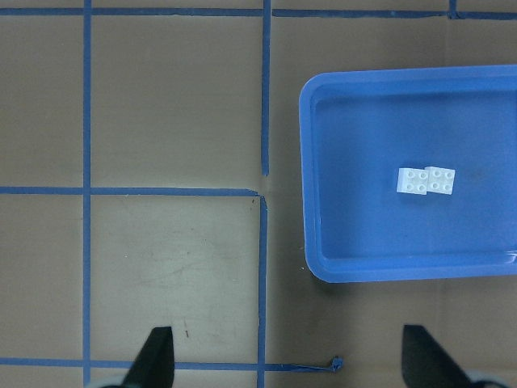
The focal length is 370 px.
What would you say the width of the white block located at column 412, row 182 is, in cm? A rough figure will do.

about 4 cm

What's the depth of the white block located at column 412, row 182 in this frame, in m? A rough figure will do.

about 0.48 m

